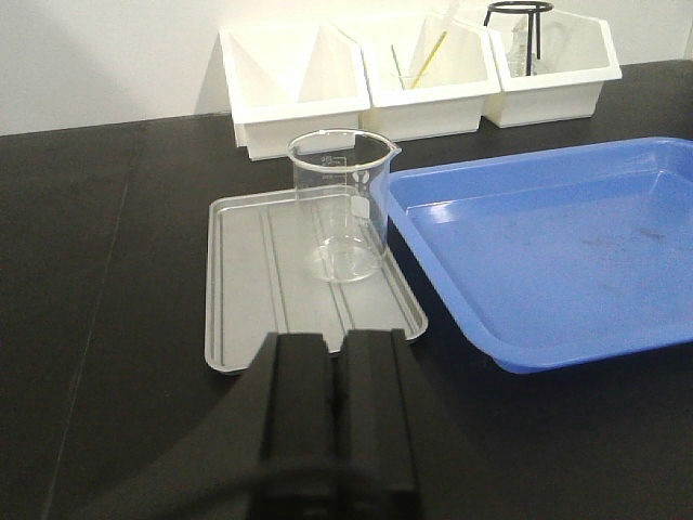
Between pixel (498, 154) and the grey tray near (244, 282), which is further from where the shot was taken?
Pixel (498, 154) lies farther out.

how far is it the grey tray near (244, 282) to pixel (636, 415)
approx 0.269 m

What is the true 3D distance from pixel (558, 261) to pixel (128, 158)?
About 0.498 m.

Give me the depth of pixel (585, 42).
The depth is 0.685 m.

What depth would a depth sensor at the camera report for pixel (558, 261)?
Somewhere near 0.413 m.

